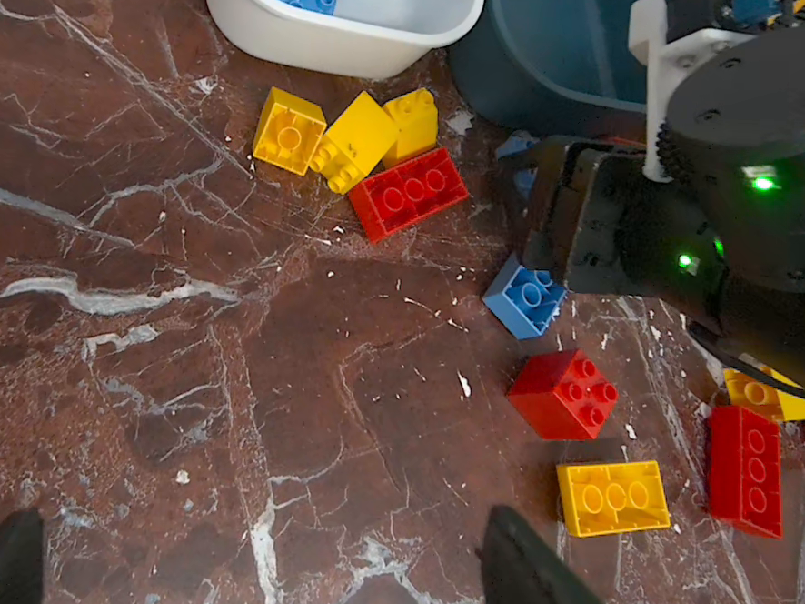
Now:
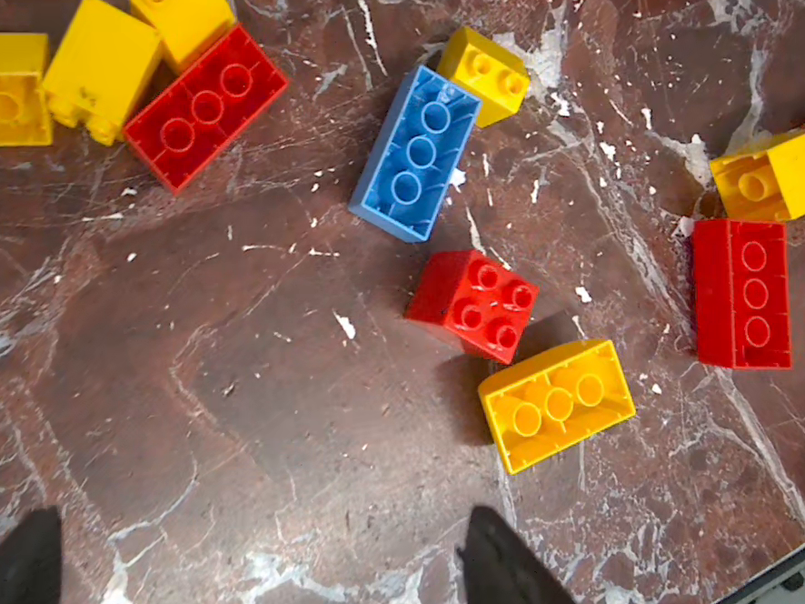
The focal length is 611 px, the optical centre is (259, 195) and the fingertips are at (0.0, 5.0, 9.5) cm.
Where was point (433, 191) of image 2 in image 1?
[548, 305]
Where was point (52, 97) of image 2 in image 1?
[328, 142]
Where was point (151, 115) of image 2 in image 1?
[380, 180]
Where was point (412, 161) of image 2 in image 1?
[537, 279]
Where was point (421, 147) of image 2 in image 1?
[541, 274]
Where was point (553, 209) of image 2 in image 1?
[615, 359]
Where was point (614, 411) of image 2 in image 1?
[654, 520]
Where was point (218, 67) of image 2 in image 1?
[425, 168]
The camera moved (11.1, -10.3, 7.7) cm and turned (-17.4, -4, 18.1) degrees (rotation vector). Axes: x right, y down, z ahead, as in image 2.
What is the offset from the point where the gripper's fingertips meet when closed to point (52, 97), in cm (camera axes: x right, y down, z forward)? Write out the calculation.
Match in image 1: (328, 142)
Lens distortion: small
Without the rotation = (328, 142) rotated by (17.4, 4, -18.1) degrees = (326, -83)
Parallax in x = 326 - 52 = 274 px
Pixels from centre = 326 - 259 = 67 px
Depth = (focal length * move right - pixels from centre * move ahead) / parallax = (611 * 11.1 - 67 * 7.7) / 274 = (6782.1 - 515.9) / 274 = 6266.2 / 274 = 22.9 cm
Right of the camera ~ -7.7 cm
Down from the camera ~ -3.4 cm
Offset = (right, down, depth) - fingertips = (-7.7, -3.4, 22.9) - (0.0, 5.0, 9.5) = (-7.7, -8.4, 13.4) cm
Would closing now pinch that exact spot? no
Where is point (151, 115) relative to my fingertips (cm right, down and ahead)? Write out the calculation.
Match in image 1: (380, 180)
Lens distortion: small
Without the rotation = (380, 180) rotated by (17.4, 4, -18.1) degrees = (392, -60)
Parallax in x = 392 - 151 = 241 px
Pixels from centre = 392 - 259 = 133 px
Depth = (focal length * move right - pixels from centre * move ahead) / parallax = (611 * 11.1 - 133 * 7.7) / 241 = (6782.1 - 1024.1) / 241 = 5758 / 241 = 23.9 cm
Right of the camera ~ -4.2 cm
Down from the camera ~ -2.9 cm
Offset = (right, down, depth) - fingertips = (-4.2, -2.9, 23.9) - (0.0, 5.0, 9.5) = (-4.2, -7.9, 14.4) cm
Would closing now pinch that exact spot? no
